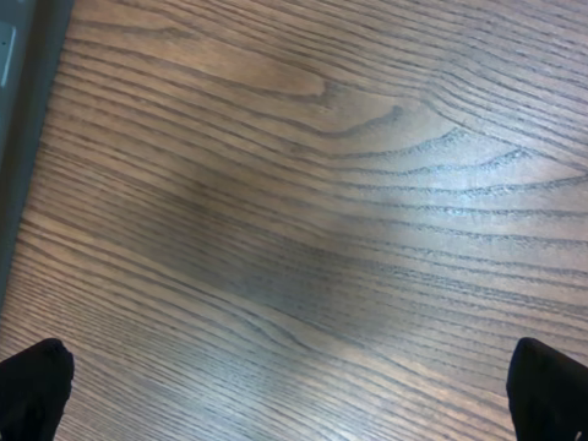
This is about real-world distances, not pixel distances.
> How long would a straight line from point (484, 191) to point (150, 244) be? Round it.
Close to 18 cm.
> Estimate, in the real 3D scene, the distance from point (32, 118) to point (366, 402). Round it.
The distance is about 24 cm.
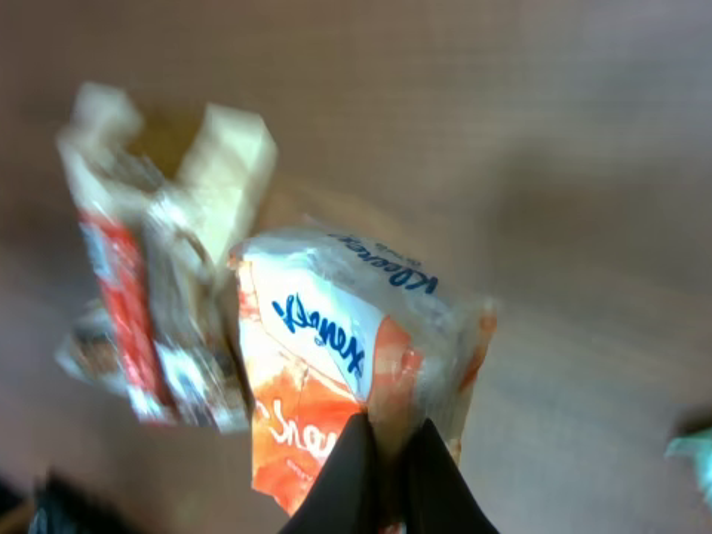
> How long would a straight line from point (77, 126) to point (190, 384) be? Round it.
Close to 21 cm.
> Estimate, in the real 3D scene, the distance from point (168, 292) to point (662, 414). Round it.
The distance is about 29 cm.
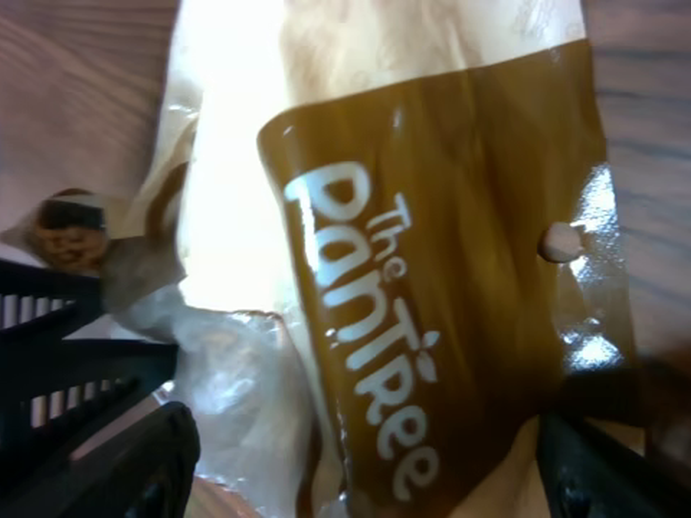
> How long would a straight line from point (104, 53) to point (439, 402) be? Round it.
Close to 19 cm.
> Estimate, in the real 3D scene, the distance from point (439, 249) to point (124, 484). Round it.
The distance is about 7 cm.
